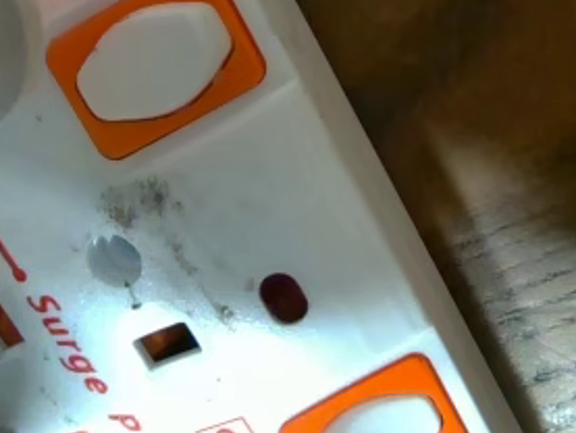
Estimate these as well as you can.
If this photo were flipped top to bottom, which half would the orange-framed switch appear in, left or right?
left
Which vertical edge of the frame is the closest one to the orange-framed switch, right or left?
left
